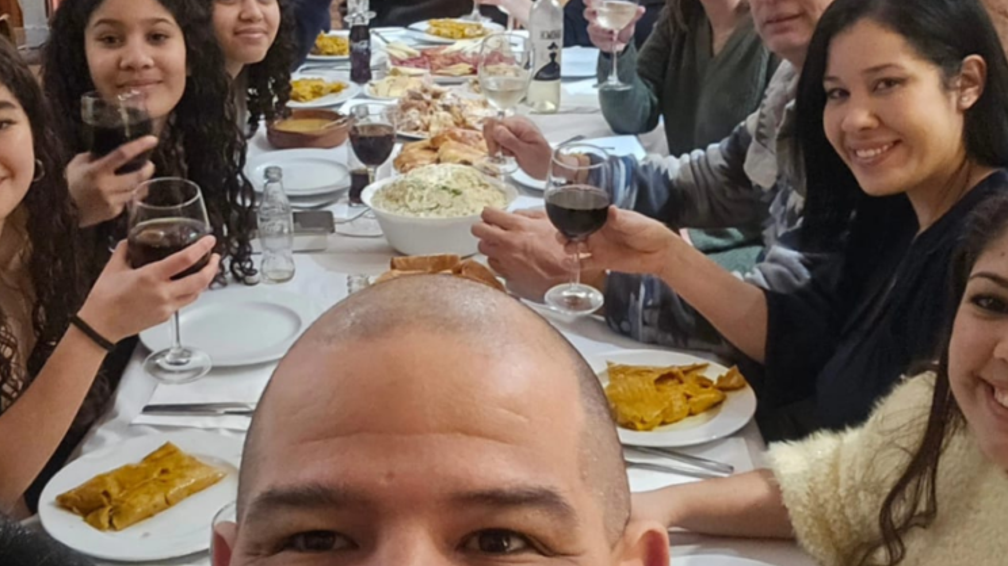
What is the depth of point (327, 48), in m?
3.543
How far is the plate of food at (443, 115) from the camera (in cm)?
279.5
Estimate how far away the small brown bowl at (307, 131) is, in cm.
274.4
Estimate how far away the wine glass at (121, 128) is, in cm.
210.4
